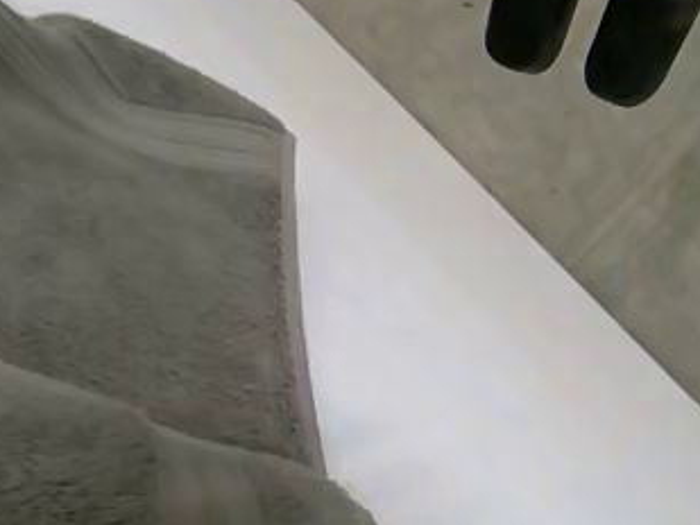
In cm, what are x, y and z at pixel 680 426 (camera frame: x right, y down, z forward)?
(21.3, 10.7, 59.6)

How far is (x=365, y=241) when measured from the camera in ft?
1.772

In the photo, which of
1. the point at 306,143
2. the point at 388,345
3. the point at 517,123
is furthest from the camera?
the point at 517,123

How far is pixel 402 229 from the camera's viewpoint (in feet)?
1.913

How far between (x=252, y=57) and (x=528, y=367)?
310 mm

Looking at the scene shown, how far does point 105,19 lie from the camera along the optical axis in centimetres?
57.7

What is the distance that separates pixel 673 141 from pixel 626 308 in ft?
0.410

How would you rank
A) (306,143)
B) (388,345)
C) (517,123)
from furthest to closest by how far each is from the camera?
(517,123) > (306,143) > (388,345)

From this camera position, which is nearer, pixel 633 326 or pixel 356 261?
pixel 356 261

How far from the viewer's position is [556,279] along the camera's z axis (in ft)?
2.205

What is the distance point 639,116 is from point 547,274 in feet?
0.433

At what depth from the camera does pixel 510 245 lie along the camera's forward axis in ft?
2.209

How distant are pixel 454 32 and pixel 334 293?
1.209 feet

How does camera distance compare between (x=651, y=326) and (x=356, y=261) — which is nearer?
(x=356, y=261)

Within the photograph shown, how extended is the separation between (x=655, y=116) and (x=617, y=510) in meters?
0.313

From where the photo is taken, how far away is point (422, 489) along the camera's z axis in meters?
0.385

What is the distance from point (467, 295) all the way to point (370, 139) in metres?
0.175

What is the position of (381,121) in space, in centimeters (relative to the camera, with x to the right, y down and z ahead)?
(2.4, -11.3, 72.5)

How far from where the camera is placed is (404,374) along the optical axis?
44.8 centimetres

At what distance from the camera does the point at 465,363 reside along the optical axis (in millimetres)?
495

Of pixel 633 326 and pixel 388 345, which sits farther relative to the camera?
pixel 633 326

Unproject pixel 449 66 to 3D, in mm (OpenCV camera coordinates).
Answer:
(82, -164, 764)

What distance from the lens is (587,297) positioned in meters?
0.685
